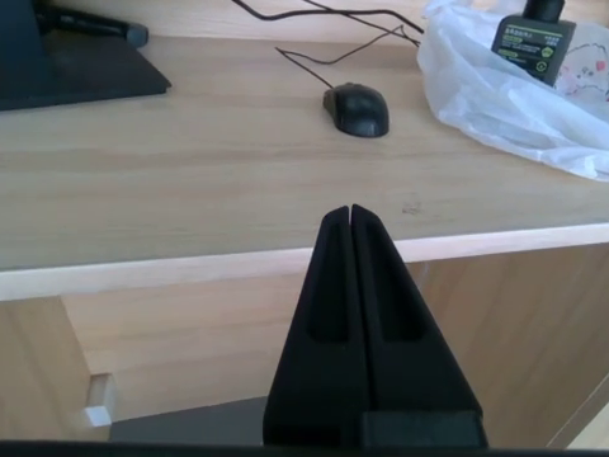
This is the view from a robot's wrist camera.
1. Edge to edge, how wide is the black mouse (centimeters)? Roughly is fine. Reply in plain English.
The span of the black mouse from edge to edge is 6 centimetres.
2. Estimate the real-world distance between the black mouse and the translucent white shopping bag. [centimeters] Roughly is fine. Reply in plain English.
The estimated distance from the translucent white shopping bag to the black mouse is 18 centimetres.
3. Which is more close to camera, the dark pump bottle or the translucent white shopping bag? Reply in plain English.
Weighing the dark pump bottle against the translucent white shopping bag for camera distance, the nearer is the translucent white shopping bag.
